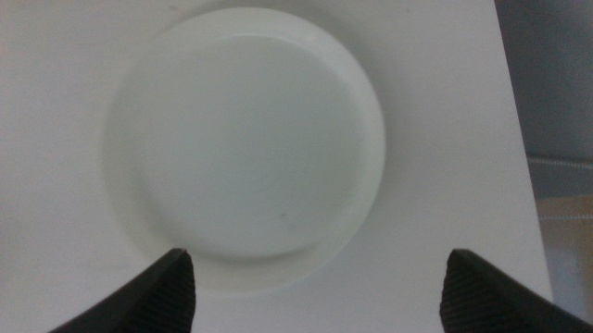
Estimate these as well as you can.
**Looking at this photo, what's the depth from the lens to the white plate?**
289 mm

